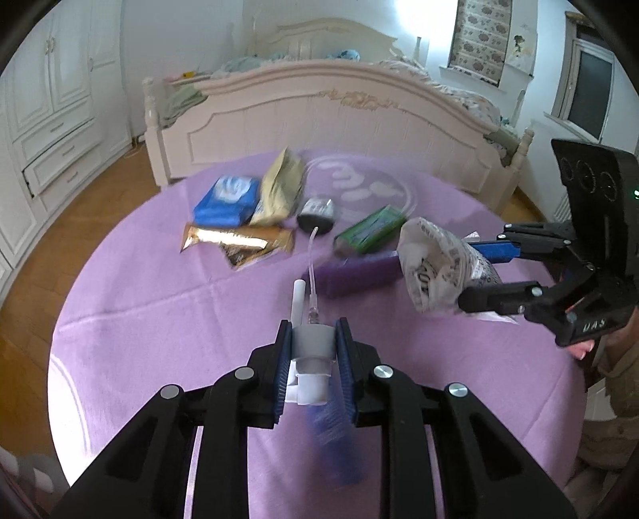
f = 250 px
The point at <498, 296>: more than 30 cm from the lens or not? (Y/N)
N.
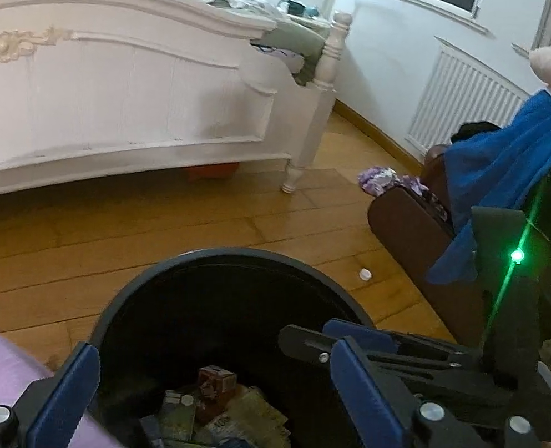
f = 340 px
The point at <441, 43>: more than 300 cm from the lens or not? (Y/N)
N.
